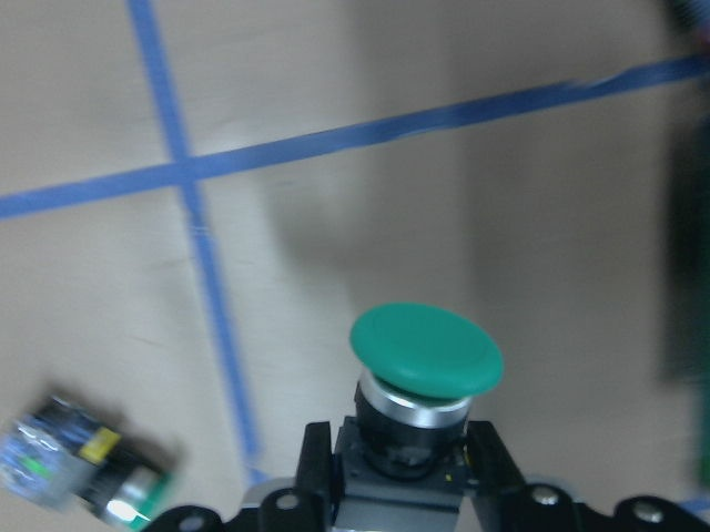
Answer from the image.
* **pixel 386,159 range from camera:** 22.4 cm
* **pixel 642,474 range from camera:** 27.2 cm
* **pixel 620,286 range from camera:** 24.4 cm
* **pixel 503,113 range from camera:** 22.1 cm
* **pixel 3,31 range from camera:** 20.4 cm
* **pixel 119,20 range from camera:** 20.5 cm
